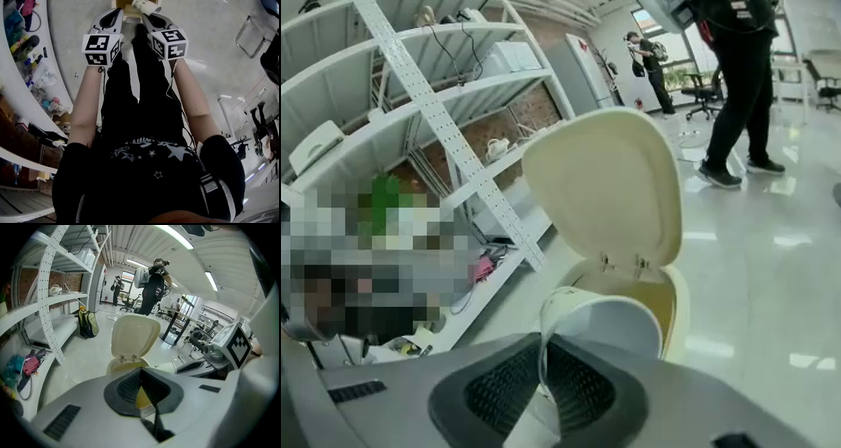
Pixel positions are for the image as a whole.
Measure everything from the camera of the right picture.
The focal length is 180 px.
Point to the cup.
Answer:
(607,320)

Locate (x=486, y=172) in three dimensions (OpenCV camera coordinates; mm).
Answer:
(-335, -242, 751)

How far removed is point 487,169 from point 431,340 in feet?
2.702

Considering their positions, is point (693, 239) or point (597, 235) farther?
point (693, 239)

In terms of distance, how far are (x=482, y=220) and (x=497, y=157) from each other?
0.589 m

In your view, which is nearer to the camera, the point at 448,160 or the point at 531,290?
the point at 448,160

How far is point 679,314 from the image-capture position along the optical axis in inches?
7.15

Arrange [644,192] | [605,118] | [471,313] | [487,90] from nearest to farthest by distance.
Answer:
1. [605,118]
2. [644,192]
3. [471,313]
4. [487,90]

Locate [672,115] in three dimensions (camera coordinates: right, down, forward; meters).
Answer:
(2.047, -2.014, 2.796)

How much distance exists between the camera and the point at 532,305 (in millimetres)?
788

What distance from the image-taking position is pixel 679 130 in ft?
6.577

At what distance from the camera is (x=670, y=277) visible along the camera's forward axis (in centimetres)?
22.6

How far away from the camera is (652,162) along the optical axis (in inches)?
6.34

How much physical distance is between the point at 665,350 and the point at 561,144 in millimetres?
258

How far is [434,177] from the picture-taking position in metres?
1.038

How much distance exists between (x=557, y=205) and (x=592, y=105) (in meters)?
2.081

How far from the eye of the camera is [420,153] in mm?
958

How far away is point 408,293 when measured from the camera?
8.6cm
